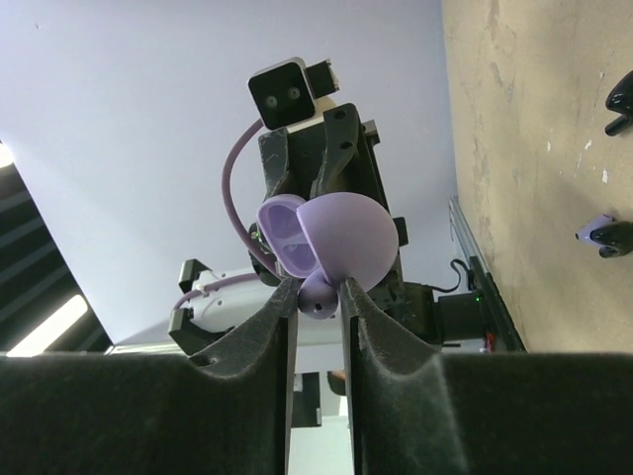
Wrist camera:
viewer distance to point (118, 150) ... 31.1 inches
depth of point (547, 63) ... 9.3 inches
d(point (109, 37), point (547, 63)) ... 28.9 inches
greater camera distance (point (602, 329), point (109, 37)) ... point (109, 37)
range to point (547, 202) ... 10.8 inches
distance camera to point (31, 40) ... 27.8 inches
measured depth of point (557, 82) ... 8.9 inches
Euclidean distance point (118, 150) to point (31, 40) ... 9.2 inches
